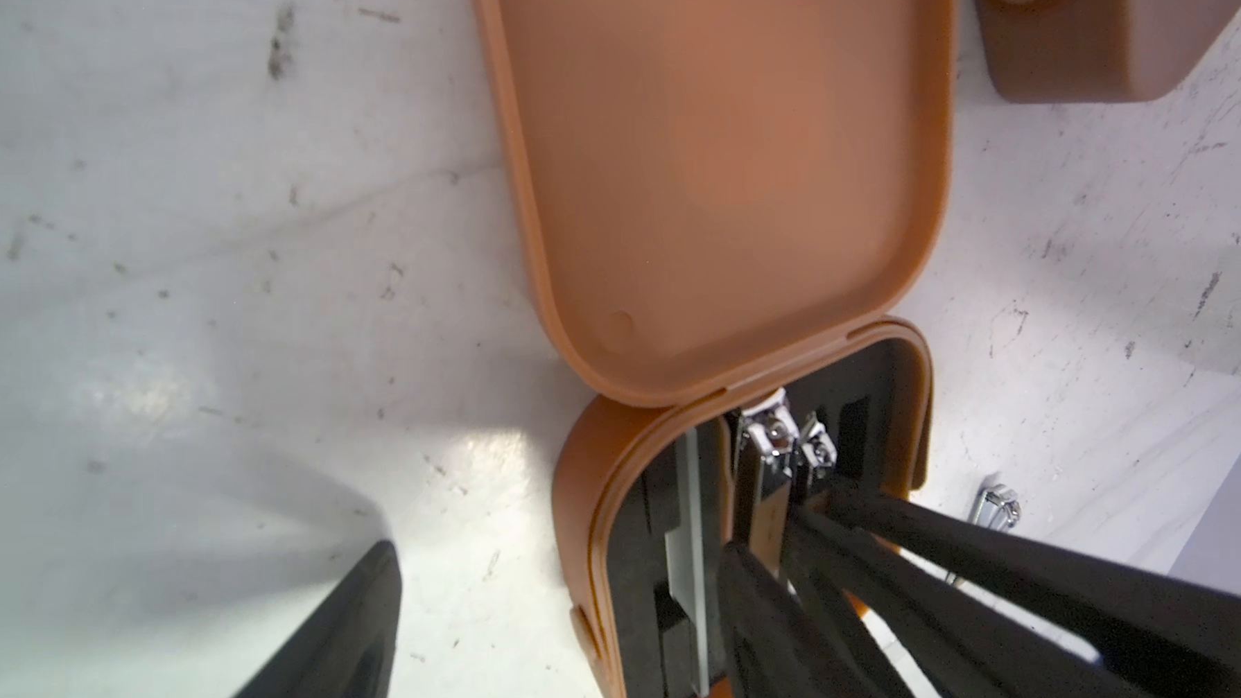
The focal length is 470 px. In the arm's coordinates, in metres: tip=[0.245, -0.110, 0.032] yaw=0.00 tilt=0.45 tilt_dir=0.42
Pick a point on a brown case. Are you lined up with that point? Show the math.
Brown case: pixel (721, 42)
Going straight down, the gripper lands at: (544, 527)
Error right in the image ≈ 0.035 m
Error up in the image ≈ 0.094 m
Image right, in the arm's axes = (cos(yaw), sin(yaw)) = (cos(0.00), sin(0.00)) = (1.000, 0.000)
Image up, in the arm's axes = (-sin(yaw), cos(yaw)) = (0.000, 1.000)
Move = error right × image right + error up × image up = 0.035 × (1.000, 0.000) + 0.094 × (0.000, 1.000) = (0.035, 0.094) m
Goal = tip + move = (0.245, -0.110) + (0.035, 0.094) = (0.280, -0.016) m
Length of the move = √(0.035² + 0.094²) = 0.100 m
Lined up (within 0.02 m)? 0.100 ≥ 0.02, so no
